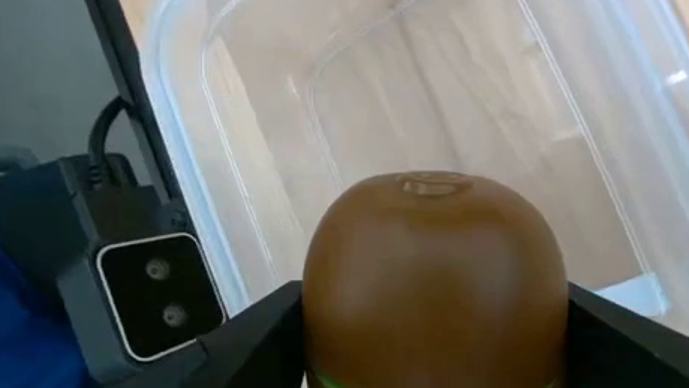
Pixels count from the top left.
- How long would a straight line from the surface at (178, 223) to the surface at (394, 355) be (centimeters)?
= 15.2
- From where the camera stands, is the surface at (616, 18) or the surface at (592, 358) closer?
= surface at (592, 358)
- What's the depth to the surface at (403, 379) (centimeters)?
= 7.9
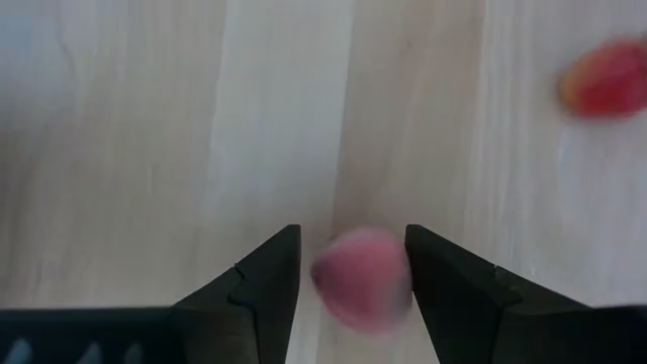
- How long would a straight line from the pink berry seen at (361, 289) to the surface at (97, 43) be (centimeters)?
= 12.9
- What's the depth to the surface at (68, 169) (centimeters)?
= 12.0
